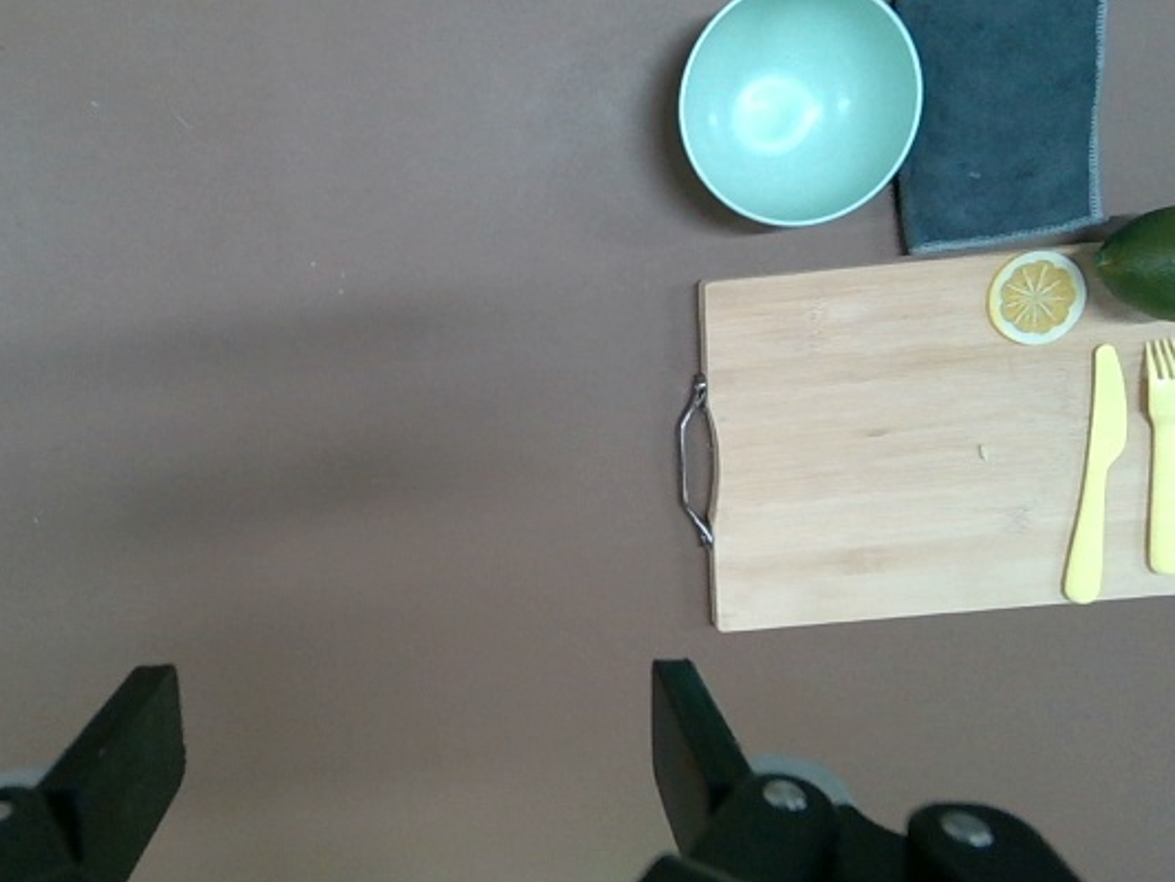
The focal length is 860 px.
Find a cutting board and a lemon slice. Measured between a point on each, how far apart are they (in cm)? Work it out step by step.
Cutting board: at (902, 453), depth ~ 54.4 cm
Lemon slice: at (1035, 289), depth ~ 52.1 cm
Offset across the image ~ 12.5 cm
Depth offset = 54.4 - 52.1 = 2.3 cm
Total distance = sqrt(offset across the image**2 + depth offset**2) = sqrt(12.5**2 + 2.3**2) = 12.7 cm
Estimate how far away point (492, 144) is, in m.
0.523
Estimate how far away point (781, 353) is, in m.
0.533
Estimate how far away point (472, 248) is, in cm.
53.5
